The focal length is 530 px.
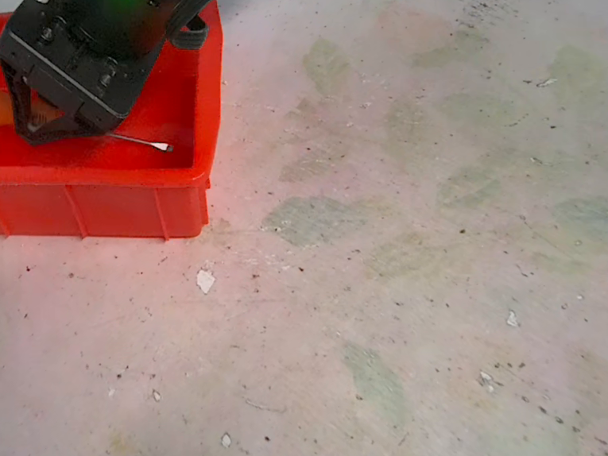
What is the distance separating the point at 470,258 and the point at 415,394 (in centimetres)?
7.1

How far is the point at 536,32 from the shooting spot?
0.383 m

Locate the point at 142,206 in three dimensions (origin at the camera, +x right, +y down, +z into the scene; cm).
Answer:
(-8.1, -0.9, 26.1)

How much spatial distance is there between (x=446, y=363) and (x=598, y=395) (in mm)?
55

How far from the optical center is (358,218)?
303mm

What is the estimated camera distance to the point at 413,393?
26.2 centimetres

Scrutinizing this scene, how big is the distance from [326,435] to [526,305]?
108mm

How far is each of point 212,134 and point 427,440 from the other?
0.491 ft

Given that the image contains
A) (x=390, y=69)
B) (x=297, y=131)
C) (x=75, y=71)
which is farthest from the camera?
(x=390, y=69)

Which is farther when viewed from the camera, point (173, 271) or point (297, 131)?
point (297, 131)

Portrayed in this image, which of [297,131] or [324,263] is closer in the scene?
[324,263]

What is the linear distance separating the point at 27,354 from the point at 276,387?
0.404 feet

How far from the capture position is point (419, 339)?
0.897ft

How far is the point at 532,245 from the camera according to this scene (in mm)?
303

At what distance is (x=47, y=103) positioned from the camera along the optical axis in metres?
0.226

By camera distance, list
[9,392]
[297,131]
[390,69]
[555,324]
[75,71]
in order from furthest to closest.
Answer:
1. [390,69]
2. [297,131]
3. [555,324]
4. [9,392]
5. [75,71]

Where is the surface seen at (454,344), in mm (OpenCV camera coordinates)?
(60, 46, 274)

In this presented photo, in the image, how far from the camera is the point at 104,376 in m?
0.251

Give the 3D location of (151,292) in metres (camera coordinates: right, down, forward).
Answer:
(-0.080, 0.032, 0.273)

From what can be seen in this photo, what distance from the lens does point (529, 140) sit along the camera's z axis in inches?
13.23

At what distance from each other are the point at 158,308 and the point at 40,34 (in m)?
0.139

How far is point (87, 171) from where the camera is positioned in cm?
24.3

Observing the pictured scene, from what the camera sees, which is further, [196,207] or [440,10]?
[440,10]
